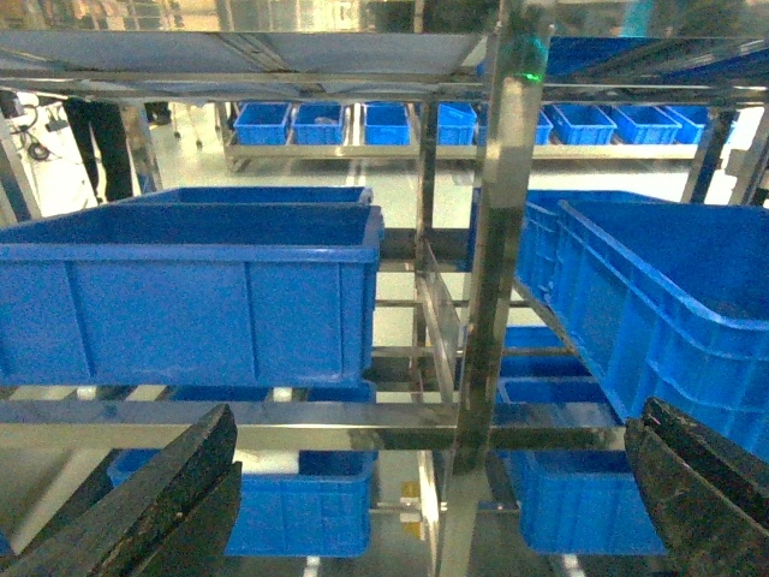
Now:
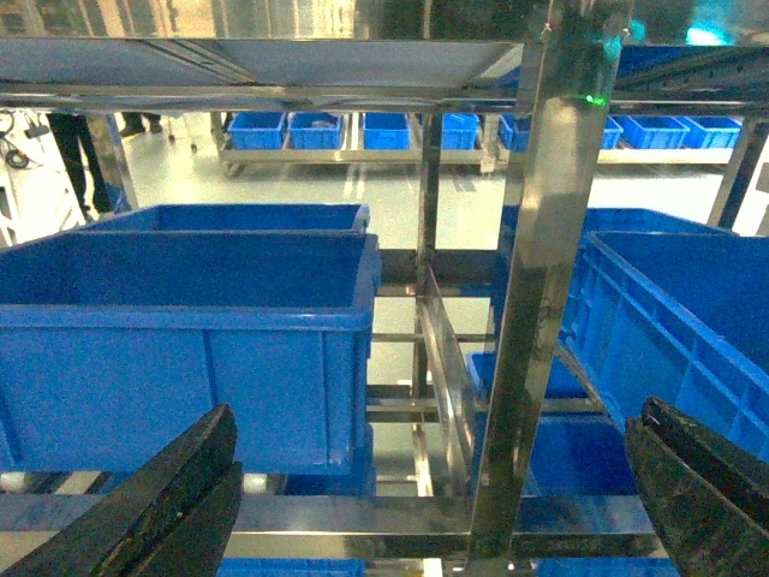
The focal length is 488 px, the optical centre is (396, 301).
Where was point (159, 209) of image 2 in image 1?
[180, 191]
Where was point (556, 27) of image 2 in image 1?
[505, 24]
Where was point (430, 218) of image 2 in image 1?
[427, 201]
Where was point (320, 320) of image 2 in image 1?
[337, 253]
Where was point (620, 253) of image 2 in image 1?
[589, 219]
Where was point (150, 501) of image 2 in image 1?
on the gripper
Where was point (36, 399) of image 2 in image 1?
[108, 323]
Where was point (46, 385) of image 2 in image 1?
[117, 310]
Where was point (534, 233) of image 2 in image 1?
[496, 178]
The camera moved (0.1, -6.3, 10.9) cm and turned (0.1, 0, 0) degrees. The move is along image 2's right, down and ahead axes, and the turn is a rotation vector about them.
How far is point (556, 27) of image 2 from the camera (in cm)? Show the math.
Same point in image 1: (505, 24)
Lens distortion: small
With the camera's turn undone = (505, 24) rotated by (-0.1, 0, 0) degrees = (505, 25)
Parallax in x = 505 - 556 = -51 px
Pixels from centre = 505 - 396 = 109 px
Depth = (focal length * move right - pixels from centre * move ahead) / parallax = (488 * 0.1 - 109 * 10.9) / (-51) = (48.8 - 1188.1) / (-51) = -1139.3 / (-51) = 22.3 cm
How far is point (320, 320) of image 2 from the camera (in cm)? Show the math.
Same point in image 1: (337, 253)
Lens distortion: small
With the camera's turn undone = (337, 253) rotated by (-0.1, 0, 0) degrees = (337, 254)
Parallax in y = 254 - 320 = -66 px
Pixels from centre = 254 - 301 = -47 px
Depth = (focal length * move down - pixels from centre * move ahead) / parallax = (488 * (-6.3) - (-47) * 10.9) / (-66) = (-3074.4 - (-512.3)) / (-66) = -2562.1 / (-66) = 38.8 cm
